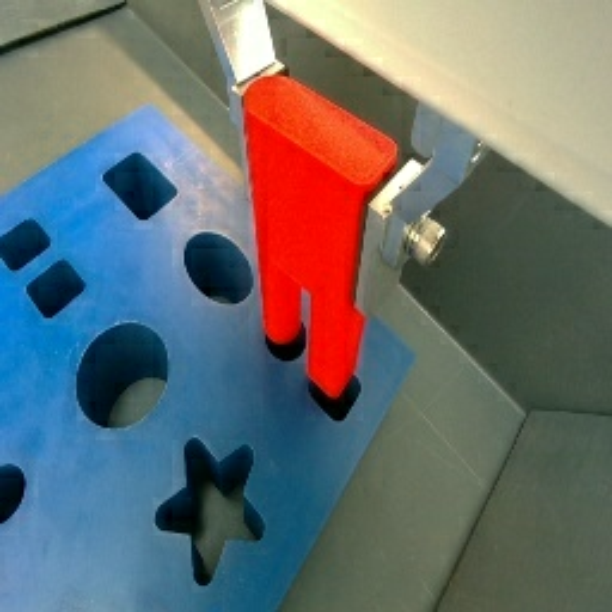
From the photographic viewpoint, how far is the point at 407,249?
10.3 centimetres

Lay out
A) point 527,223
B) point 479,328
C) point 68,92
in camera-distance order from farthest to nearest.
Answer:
point 68,92, point 479,328, point 527,223

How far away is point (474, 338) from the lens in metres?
0.264

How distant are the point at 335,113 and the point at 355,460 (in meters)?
0.119

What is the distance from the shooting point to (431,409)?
24.8 cm

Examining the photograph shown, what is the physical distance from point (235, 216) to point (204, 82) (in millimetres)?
187

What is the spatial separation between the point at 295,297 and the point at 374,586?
128mm

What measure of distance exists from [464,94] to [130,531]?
16.5 cm

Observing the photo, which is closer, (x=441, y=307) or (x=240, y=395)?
(x=240, y=395)

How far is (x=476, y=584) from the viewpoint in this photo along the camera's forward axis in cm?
19.1

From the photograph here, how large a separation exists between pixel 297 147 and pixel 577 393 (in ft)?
0.738

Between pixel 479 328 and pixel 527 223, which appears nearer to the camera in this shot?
pixel 527 223

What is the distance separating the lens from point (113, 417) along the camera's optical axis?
0.219 meters

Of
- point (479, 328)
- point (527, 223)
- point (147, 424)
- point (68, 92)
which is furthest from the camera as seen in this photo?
point (68, 92)

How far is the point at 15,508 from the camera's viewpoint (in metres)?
0.174

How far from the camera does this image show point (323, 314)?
14.2cm

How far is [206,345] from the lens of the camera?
0.193 meters

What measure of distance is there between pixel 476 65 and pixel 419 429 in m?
0.201

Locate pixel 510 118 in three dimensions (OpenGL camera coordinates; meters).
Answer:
(0.039, 0.026, -0.067)

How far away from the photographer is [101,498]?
0.157 meters

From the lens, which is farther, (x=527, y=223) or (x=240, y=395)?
(x=527, y=223)

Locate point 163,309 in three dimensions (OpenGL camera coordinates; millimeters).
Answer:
(-72, -1, -199)

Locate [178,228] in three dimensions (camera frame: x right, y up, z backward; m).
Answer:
(-0.072, 0.035, -0.223)
